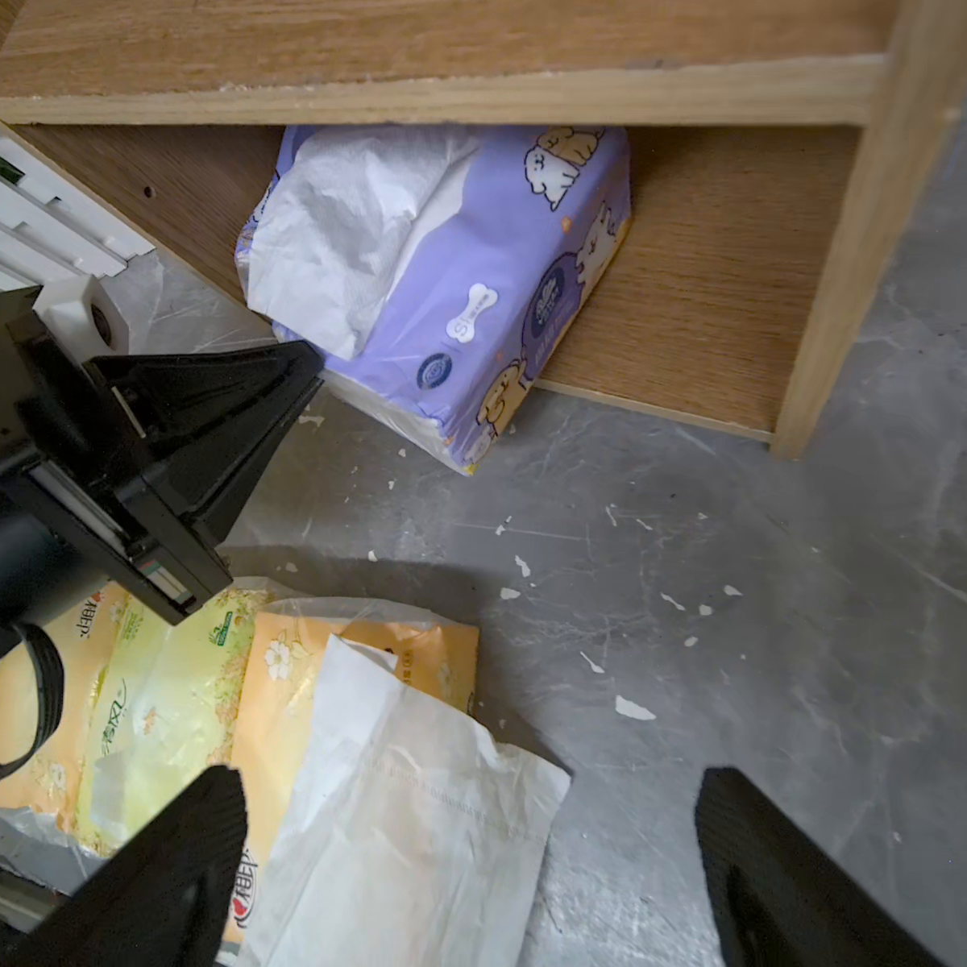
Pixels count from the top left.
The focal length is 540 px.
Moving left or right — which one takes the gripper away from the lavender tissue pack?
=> right
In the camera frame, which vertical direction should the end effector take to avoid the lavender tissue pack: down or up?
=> down
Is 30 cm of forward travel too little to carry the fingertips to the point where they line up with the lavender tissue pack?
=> no
